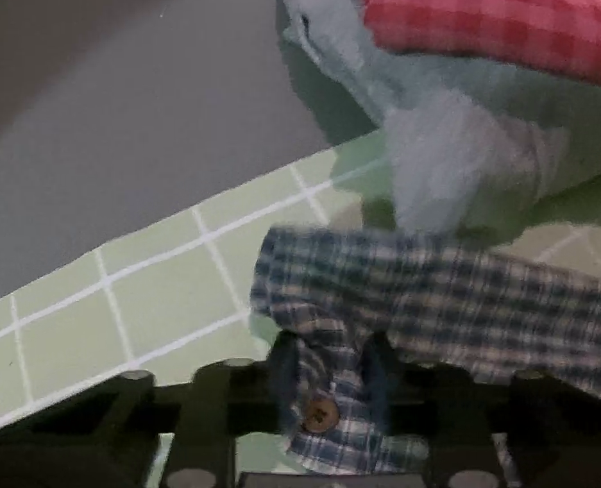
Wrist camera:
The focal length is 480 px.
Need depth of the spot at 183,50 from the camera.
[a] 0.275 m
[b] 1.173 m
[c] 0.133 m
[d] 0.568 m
[a]
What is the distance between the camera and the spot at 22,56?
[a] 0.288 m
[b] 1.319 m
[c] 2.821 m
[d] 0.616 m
[a]
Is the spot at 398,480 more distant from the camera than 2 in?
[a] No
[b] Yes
[b]
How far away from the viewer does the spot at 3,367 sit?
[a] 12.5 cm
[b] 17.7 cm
[b]
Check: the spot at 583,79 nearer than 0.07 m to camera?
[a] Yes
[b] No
[b]
